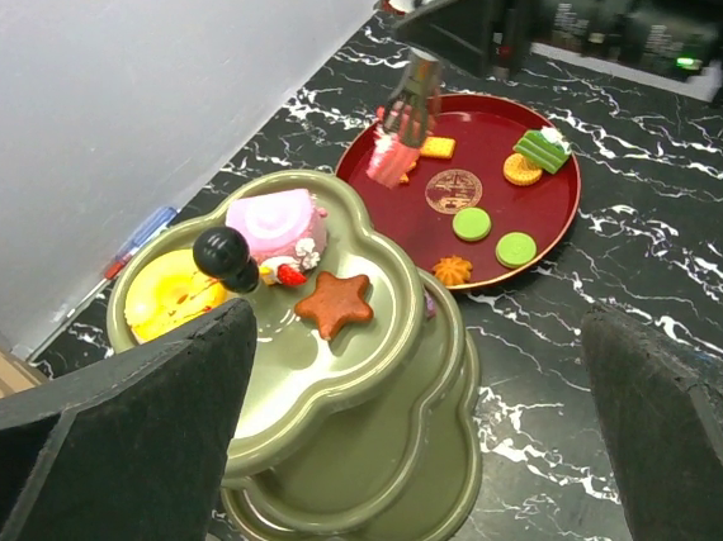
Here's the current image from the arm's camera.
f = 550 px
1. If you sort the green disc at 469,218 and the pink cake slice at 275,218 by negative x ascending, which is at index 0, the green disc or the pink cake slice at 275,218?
the green disc
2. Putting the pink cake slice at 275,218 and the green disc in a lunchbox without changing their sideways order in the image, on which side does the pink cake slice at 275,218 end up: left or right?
left
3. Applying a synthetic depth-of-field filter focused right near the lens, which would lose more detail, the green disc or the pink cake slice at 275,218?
the green disc
